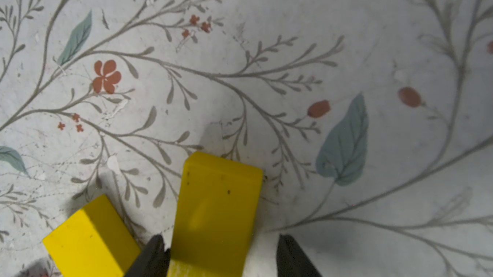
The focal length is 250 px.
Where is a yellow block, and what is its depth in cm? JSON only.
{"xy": [221, 184], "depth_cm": 9.0}
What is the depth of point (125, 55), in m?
0.112
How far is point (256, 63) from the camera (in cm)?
9.9
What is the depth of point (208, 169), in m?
0.091
